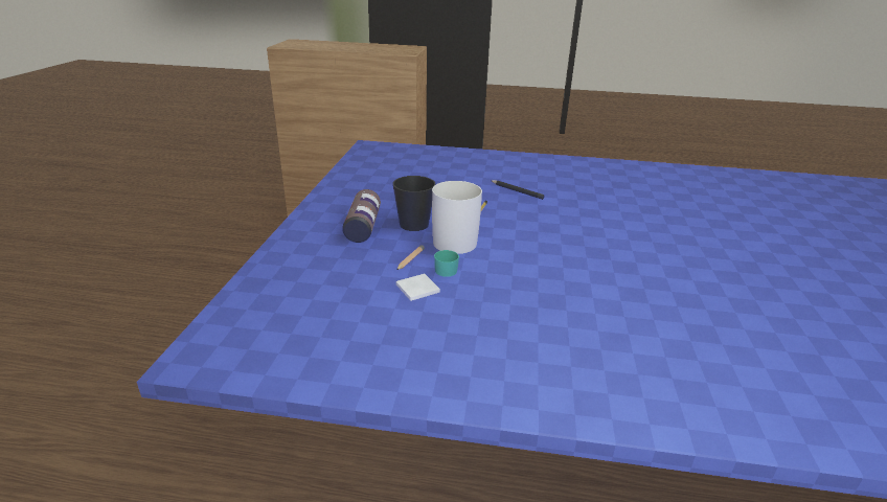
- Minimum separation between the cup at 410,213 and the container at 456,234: 2cm
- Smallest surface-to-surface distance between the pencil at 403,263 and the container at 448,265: 5cm
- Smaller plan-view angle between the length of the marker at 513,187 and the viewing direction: 52°
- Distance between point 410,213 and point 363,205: 9cm
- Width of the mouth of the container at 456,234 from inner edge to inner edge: 9cm
